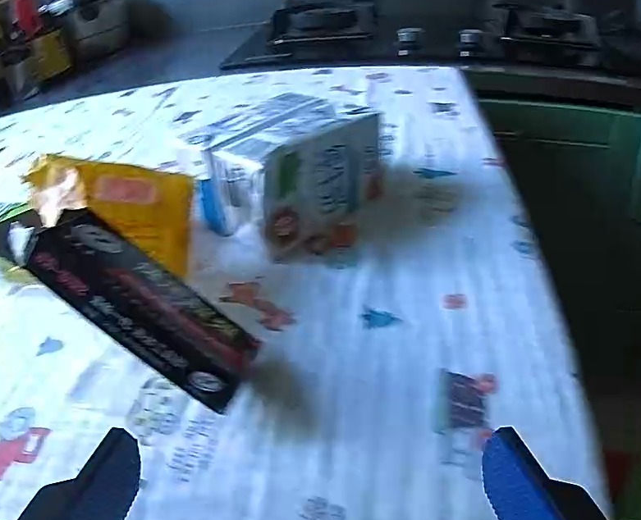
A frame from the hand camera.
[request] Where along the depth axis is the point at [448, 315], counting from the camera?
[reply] About 25.5 cm.
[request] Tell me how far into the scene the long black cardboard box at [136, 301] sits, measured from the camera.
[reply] About 19.6 cm.
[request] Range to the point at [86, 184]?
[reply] About 24.6 cm.
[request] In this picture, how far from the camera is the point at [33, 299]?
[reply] About 29.7 cm.
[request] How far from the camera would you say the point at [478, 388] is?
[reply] About 21.4 cm.
